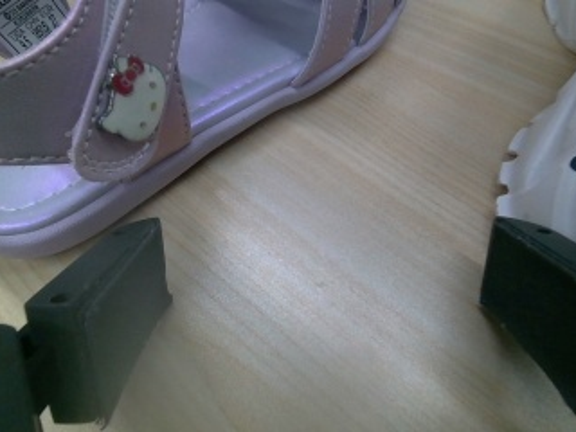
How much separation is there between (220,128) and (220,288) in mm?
46

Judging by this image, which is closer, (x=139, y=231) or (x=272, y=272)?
(x=139, y=231)

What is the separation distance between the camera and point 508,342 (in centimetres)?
9.4

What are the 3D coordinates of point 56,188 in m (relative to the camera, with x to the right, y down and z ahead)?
(-0.058, -0.007, 0.097)

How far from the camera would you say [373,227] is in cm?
10.9

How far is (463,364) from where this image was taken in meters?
0.092

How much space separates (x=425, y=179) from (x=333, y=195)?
1.11 inches

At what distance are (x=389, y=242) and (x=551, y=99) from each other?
0.081 metres

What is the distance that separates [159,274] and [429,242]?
0.230ft

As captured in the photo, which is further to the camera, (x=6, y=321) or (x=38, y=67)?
(x=6, y=321)

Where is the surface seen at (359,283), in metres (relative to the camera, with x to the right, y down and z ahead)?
(0.018, 0.017, 0.101)

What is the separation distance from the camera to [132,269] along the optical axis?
0.073 metres

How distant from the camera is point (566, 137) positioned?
0.093 m

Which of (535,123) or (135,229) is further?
(535,123)

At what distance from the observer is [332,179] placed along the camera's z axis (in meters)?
0.117

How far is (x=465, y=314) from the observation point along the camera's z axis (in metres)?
0.097

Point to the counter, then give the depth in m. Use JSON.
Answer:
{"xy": [341, 224], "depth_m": 0.110}

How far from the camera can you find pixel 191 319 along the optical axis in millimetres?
97
